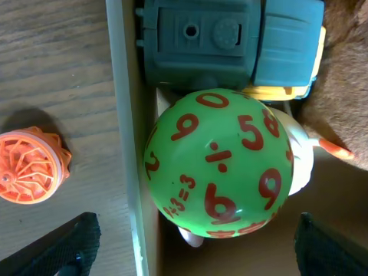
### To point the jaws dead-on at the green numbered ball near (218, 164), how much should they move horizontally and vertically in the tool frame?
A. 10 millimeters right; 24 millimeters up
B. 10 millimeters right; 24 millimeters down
A

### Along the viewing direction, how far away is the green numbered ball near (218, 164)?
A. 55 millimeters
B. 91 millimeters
B

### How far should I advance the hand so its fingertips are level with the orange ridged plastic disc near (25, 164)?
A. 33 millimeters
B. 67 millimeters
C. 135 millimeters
B

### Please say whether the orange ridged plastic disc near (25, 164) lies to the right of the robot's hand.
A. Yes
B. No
B

